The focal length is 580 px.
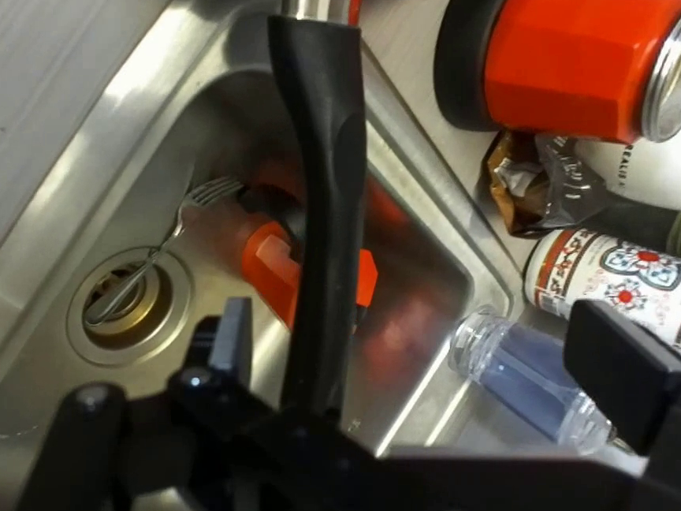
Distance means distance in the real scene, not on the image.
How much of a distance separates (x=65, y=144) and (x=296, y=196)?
265mm

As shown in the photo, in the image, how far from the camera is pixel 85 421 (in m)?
0.099

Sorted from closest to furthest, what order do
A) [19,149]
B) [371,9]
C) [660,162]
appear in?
[19,149], [371,9], [660,162]

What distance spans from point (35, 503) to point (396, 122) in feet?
0.982

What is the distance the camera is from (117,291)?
0.485 m

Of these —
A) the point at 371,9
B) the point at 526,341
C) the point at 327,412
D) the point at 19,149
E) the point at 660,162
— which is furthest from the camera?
the point at 526,341

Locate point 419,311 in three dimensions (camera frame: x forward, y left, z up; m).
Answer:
(0.551, -0.074, -0.053)

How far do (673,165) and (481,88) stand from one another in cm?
18.4

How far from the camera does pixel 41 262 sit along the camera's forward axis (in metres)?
0.219

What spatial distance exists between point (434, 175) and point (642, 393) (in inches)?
10.95

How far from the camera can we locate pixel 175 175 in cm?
44.2

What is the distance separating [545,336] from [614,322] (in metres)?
0.424

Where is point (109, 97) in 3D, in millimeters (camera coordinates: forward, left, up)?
(215, 88, 61)

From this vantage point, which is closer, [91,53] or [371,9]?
[91,53]

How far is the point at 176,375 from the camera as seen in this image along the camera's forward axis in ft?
0.381

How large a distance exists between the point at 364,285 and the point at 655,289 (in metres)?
0.244

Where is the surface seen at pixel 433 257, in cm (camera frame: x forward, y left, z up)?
(47.8, -7.5, -0.2)

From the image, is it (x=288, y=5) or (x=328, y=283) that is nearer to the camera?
(x=288, y=5)

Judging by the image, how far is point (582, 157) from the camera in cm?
47.0

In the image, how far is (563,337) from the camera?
1.936ft

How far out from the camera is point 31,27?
0.187 m

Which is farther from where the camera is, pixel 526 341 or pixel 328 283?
pixel 526 341

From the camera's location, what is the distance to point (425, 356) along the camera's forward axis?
0.544m
